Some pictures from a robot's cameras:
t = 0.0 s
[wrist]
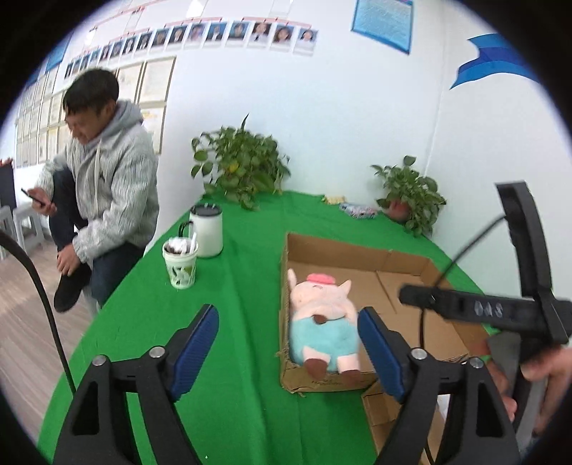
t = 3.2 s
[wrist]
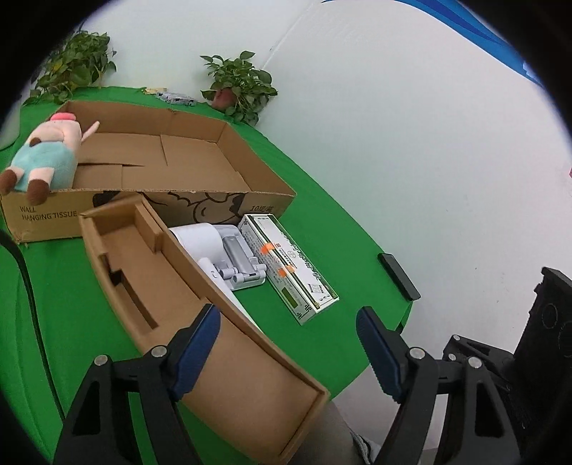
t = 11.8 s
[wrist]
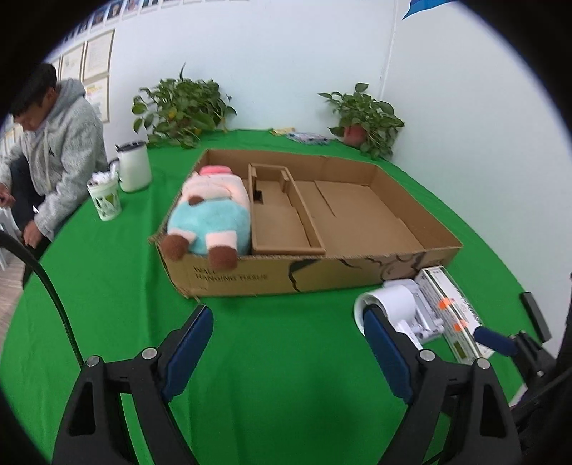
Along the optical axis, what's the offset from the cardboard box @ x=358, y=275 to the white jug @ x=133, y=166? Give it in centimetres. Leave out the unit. 10.5
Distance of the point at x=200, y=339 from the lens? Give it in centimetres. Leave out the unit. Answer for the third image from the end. 9.1
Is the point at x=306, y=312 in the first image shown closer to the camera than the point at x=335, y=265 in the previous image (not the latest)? yes
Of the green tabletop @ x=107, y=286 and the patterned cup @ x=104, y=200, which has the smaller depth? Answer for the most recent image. green tabletop
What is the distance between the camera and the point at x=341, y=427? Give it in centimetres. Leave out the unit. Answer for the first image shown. 20.0
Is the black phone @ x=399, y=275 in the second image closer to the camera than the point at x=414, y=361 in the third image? no
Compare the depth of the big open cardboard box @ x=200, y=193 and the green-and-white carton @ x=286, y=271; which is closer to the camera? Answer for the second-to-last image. big open cardboard box
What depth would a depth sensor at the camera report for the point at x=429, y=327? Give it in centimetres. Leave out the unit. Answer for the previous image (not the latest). 54.3
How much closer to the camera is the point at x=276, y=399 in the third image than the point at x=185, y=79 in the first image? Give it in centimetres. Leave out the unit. 64.9
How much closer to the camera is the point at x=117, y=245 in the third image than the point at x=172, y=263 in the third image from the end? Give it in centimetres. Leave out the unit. 6.3
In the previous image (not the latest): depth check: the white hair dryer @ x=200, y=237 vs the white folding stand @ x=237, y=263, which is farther white folding stand
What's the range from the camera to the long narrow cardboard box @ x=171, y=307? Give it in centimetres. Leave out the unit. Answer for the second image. 15.3
